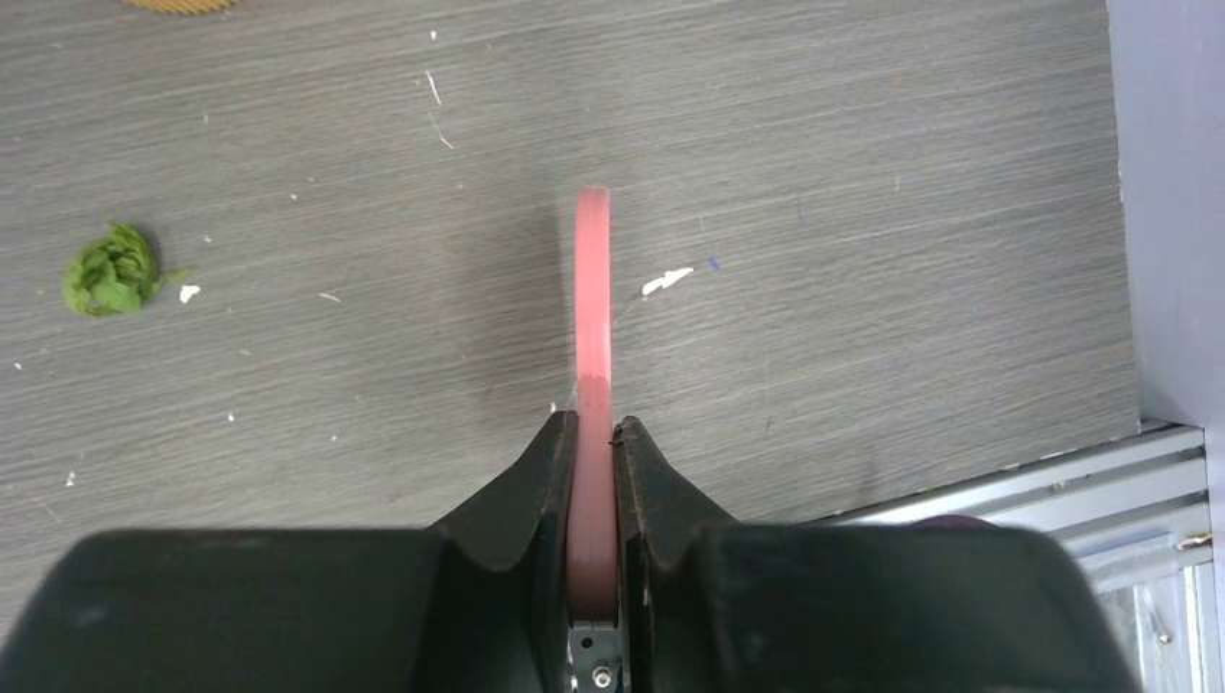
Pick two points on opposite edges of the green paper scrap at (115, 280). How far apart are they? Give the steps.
Actual size: about 3.9 cm
Opposite edges: (83, 314), (149, 247)
Size in pixels = sqrt((149 - 83)^2 + (314 - 247)^2) = 94 px
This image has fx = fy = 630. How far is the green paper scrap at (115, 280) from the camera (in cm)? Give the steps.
Depth = focal length * actual size / size in pixels = 630 * 3.9 / 94 = 26.1 cm
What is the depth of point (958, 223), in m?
0.352
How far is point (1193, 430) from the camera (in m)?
0.392
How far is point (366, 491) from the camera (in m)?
0.319
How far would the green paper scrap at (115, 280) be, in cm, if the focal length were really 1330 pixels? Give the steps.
Depth = focal length * actual size / size in pixels = 1330 * 3.9 / 94 = 55.2 cm
